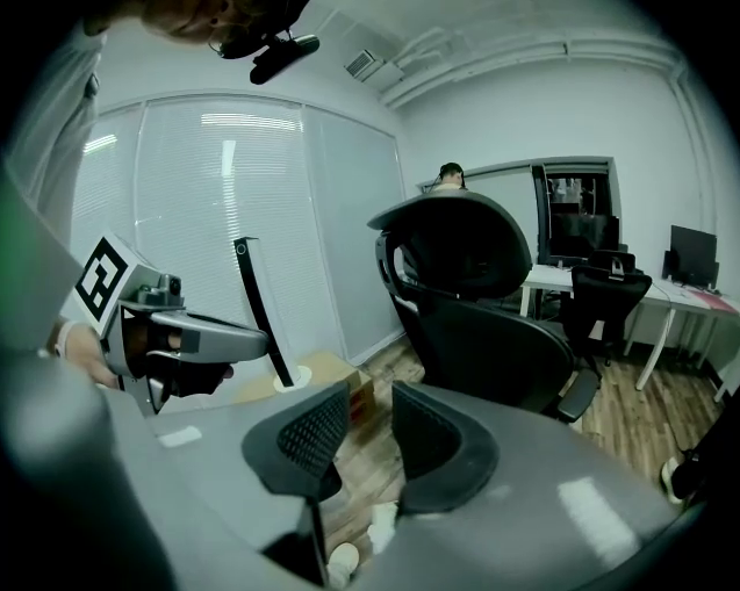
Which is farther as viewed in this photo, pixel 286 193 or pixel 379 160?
pixel 379 160

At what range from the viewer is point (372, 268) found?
1697 mm

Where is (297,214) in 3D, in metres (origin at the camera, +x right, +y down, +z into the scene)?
(-0.516, -0.586, 1.147)

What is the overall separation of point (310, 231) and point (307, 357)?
36.93 inches

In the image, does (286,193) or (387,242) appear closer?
(387,242)

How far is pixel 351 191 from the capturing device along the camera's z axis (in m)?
1.428

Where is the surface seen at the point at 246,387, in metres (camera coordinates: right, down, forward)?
(-0.809, 0.602, 0.935)

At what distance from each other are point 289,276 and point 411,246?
3.557ft

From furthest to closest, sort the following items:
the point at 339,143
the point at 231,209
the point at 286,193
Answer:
the point at 339,143, the point at 286,193, the point at 231,209

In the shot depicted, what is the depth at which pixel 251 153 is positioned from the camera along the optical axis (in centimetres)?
85.0

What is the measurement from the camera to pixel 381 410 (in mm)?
1118

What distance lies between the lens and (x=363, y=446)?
869mm

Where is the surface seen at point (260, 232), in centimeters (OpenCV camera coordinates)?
(-70.5, -40.8, 99.6)

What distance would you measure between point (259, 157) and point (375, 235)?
1.177m

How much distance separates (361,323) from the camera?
1.675m

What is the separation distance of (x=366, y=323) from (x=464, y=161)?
2101 millimetres

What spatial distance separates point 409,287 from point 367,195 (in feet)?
5.157

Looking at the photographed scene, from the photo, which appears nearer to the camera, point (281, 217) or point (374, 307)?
point (281, 217)

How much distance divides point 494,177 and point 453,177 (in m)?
0.904

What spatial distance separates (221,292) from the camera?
0.871 m

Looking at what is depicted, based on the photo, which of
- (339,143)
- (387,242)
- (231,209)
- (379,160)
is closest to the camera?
(387,242)

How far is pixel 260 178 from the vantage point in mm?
932

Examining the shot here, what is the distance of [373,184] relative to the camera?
1.592m
